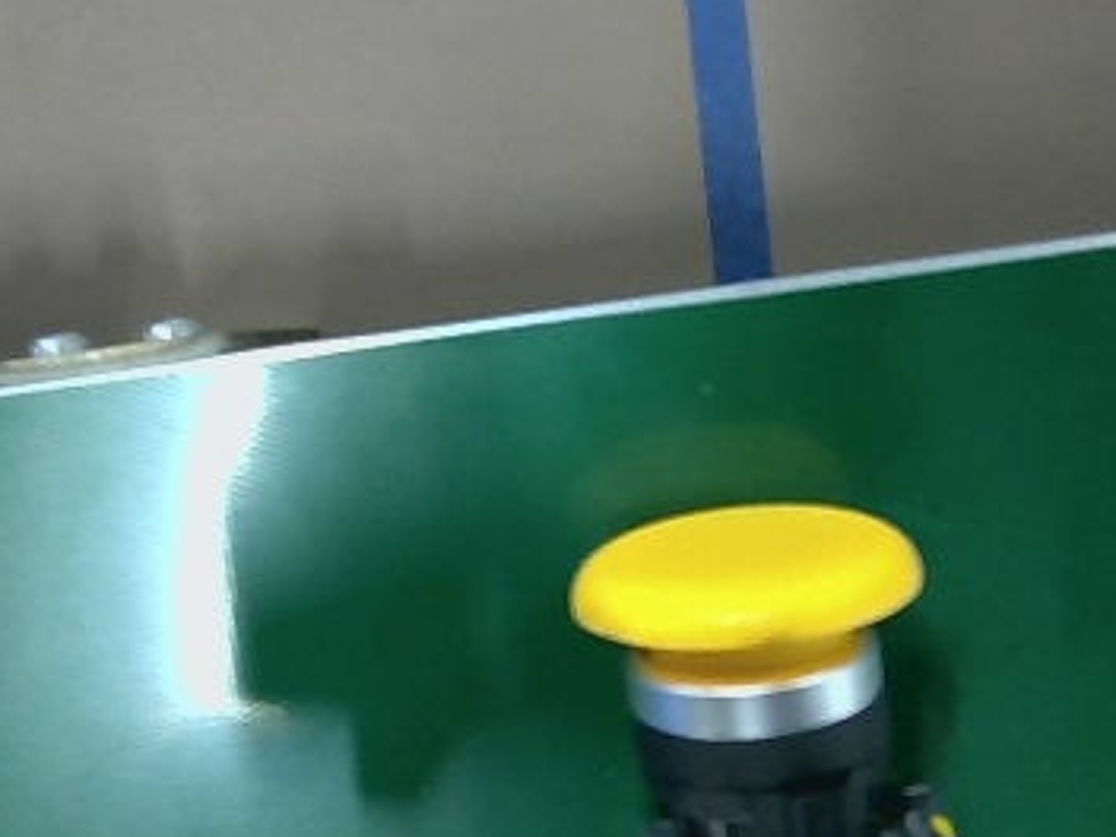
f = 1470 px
> Estimate the actual length of the yellow button. Use millimetres. Return JSON.
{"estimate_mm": 43}
> Camera-to-yellow button range, in millimetres? Return JSON.
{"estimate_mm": 173}
